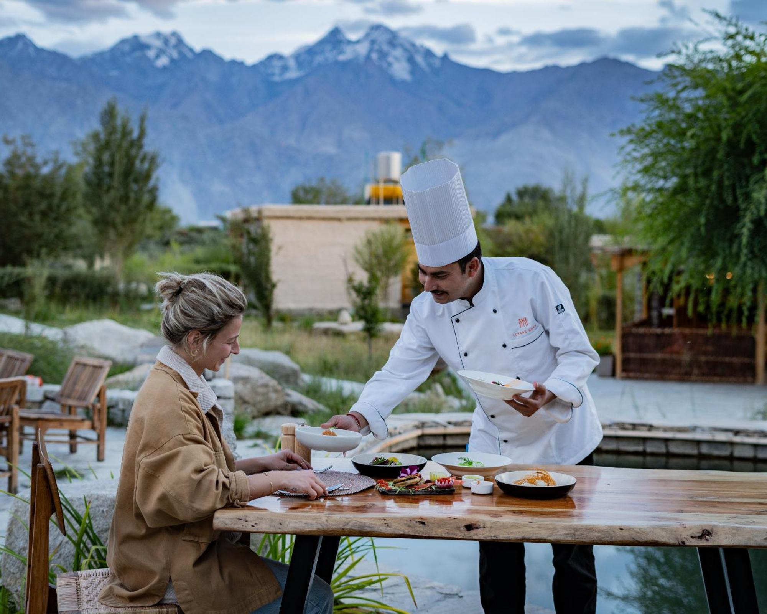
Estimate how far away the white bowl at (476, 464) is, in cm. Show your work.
Opposite edges: (432, 460), (511, 461)
Real span ≈ 25.3 cm
Apparent span = √((511 − 432)² + (461 − 460)²) = 79 px
Focal length ≈ 780 px
Distance from the camera = focal length × real span / apparent span = 780 × 25.3 / 79 = 249.8 cm
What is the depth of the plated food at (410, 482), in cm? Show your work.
Opposite edges: (376, 484), (454, 483)
Real span ≈ 22.6 cm
Apparent span = √((454 − 376)² + (484 − 483)²) = 78 px
Distance from the camera = focal length × real span / apparent span = 780 × 22.6 / 78 = 226.0 cm
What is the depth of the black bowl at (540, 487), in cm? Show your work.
Opposite edges: (495, 480), (575, 483)
Real span ≈ 22.4 cm
Apparent span = √((575 − 495)² + (483 − 480)²) = 80 px
Distance from the camera = focal length × real span / apparent span = 780 × 22.4 / 80 = 218.4 cm
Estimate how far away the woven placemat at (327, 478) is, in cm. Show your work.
Opposite edges: (276, 491), (364, 489)
Real span ≈ 26.5 cm
Apparent span = √((364 − 276)² + (491 − 489)²) = 88 px
Distance from the camera = focal length × real span / apparent span = 780 × 26.5 / 88 = 234.9 cm
